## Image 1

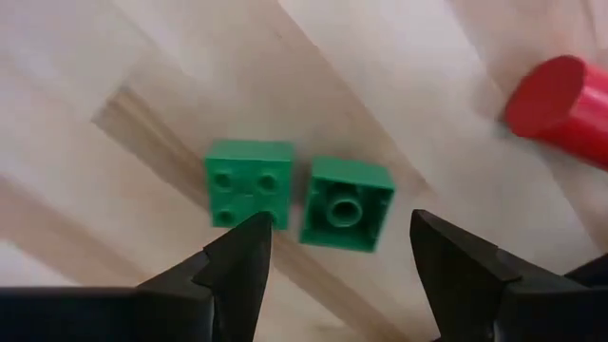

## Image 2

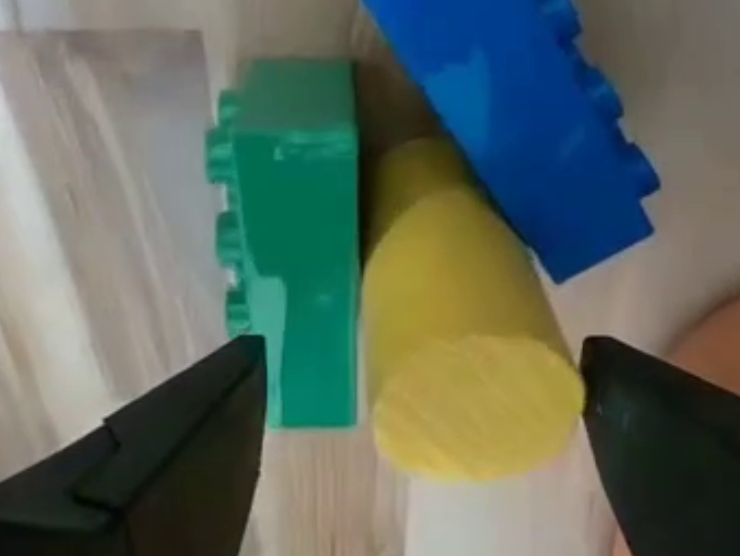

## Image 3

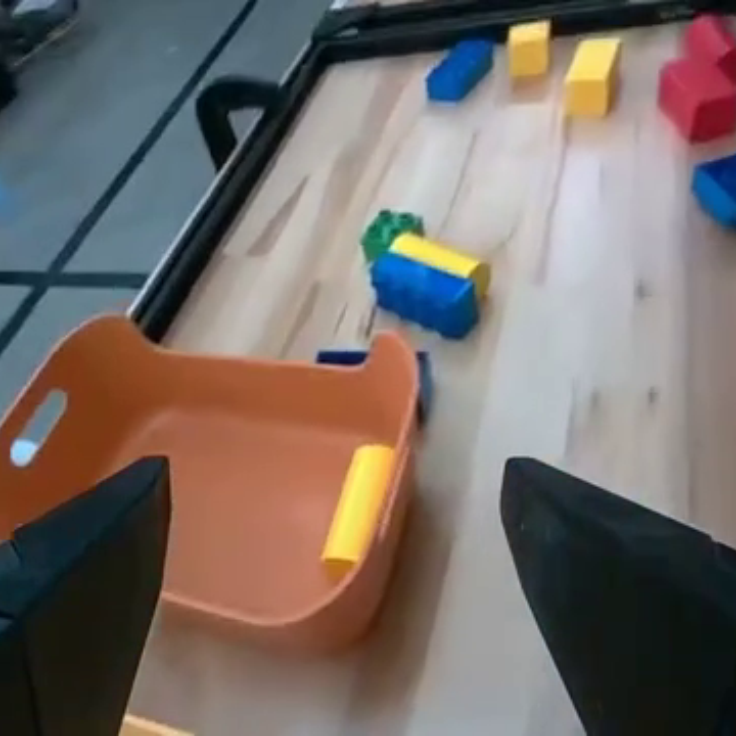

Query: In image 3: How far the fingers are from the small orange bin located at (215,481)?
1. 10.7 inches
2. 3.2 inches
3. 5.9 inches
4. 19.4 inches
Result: 1.
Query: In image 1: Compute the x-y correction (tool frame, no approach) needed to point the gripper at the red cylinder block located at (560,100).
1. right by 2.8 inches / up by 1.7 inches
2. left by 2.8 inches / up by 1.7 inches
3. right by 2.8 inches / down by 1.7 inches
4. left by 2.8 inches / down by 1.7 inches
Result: 1.
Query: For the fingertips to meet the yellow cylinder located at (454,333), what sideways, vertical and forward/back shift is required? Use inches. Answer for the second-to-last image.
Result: Right by 0.1 inches / up by 0.5 inches / back by 0.6 inches
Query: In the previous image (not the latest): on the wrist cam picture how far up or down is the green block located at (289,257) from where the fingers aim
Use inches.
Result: Up by 0.5 inches
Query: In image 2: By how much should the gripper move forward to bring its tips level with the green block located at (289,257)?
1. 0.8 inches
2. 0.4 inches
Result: 2.
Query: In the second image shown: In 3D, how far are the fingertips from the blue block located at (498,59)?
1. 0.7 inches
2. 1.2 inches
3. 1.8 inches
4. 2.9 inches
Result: 3.
